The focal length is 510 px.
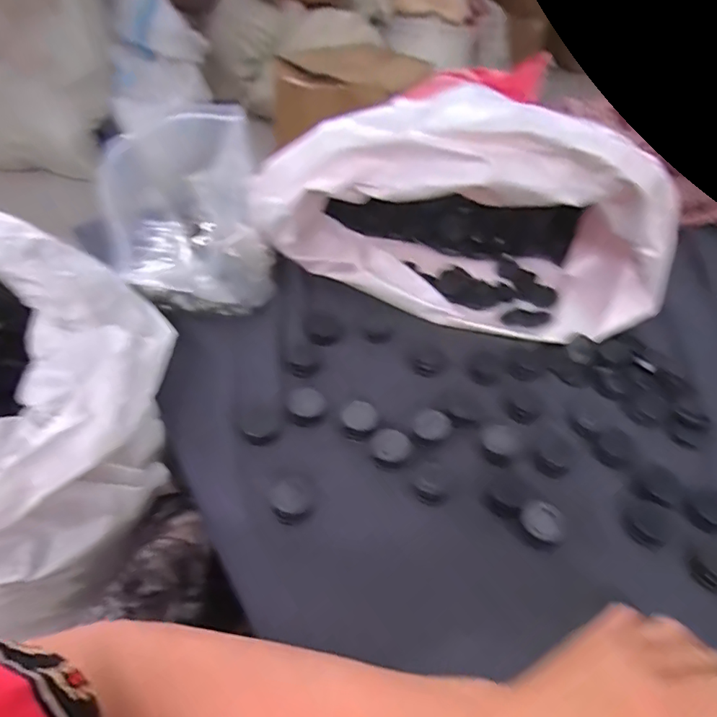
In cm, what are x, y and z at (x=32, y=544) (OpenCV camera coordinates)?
(-26.7, 15.2, 42.2)

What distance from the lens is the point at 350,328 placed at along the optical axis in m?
0.58

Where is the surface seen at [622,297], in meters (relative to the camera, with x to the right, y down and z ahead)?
(0.304, -0.070, 0.592)

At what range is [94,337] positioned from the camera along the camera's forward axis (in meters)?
0.45

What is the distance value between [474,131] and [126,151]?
34.7 cm

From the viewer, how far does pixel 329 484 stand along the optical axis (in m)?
0.43

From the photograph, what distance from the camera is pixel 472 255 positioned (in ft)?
2.27

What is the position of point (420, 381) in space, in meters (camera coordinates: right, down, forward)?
(0.063, 0.023, 0.522)

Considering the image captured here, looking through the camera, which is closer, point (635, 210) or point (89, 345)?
point (89, 345)

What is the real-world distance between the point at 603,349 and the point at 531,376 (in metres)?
0.10

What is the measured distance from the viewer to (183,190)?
669mm

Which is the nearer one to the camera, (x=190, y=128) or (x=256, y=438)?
(x=256, y=438)

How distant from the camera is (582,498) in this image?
1.462 ft

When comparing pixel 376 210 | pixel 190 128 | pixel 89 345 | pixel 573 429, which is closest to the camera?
pixel 89 345

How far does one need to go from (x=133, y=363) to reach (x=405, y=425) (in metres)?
0.24

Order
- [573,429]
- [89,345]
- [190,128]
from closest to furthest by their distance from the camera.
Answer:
[89,345] < [573,429] < [190,128]

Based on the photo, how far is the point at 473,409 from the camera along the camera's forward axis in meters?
0.50

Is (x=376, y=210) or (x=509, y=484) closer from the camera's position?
(x=509, y=484)

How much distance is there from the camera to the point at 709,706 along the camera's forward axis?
229 mm

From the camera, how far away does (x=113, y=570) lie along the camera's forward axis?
0.47 meters

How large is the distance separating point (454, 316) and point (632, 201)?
210 mm

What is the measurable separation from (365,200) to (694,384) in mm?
416

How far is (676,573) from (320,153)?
503 millimetres
